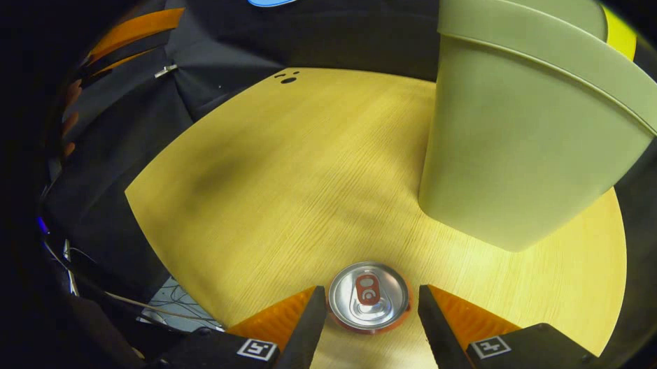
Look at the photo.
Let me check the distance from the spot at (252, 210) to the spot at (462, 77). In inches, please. about 11.7 inches
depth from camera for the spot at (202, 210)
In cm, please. about 32.5 centimeters
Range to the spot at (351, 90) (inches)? about 20.5 inches
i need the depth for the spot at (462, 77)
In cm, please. about 10.9 centimeters
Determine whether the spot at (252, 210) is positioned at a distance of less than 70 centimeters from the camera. yes
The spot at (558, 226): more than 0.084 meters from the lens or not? yes
